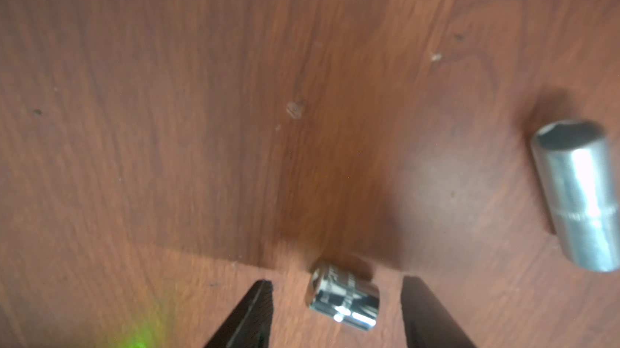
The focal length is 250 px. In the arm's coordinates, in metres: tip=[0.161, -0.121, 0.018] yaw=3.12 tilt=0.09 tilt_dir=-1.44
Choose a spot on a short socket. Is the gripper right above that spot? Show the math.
Short socket: pixel (344, 298)
Going straight down, the gripper lands at: (341, 281)
Error right in the picture ≈ 0.001 m
Error up in the picture ≈ -0.004 m
Picture right, in the arm's axes = (cos(yaw), sin(yaw)) = (cos(3.12), sin(3.12)) = (-1.000, 0.022)
Picture up, in the arm's axes = (-sin(yaw), cos(yaw)) = (-0.022, -1.000)
Move = error right × picture right + error up × picture up = 0.001 × (-1.000, 0.022) + (-0.004) × (-0.022, -1.000) = (-0.001, 0.004) m
Target = tip + move = (0.161, -0.121) + (-0.001, 0.004) = (0.160, -0.117) m
Distance to move = √((-0.001)² + 0.004²) = 0.004 m
Lined up (within 0.02 m)? 0.004 < 0.02, so yes
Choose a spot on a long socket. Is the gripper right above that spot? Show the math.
Long socket: pixel (578, 193)
Going straight down, the gripper lands at: (341, 281)
Error right in the picture ≈ 0.071 m
Error up in the picture ≈ 0.042 m
Picture right, in the arm's axes = (cos(yaw), sin(yaw)) = (cos(3.12), sin(3.12)) = (-1.000, 0.022)
Picture up, in the arm's axes = (-sin(yaw), cos(yaw)) = (-0.022, -1.000)
Move = error right × picture right + error up × picture up = 0.071 × (-1.000, 0.022) + 0.042 × (-0.022, -1.000) = (-0.072, -0.040) m
Target = tip + move = (0.161, -0.121) + (-0.072, -0.040) = (0.089, -0.161) m
Distance to move = √((-0.072)² + (-0.040)²) = 0.082 m
Lined up (within 0.02 m)? 0.082 ≥ 0.02, so no
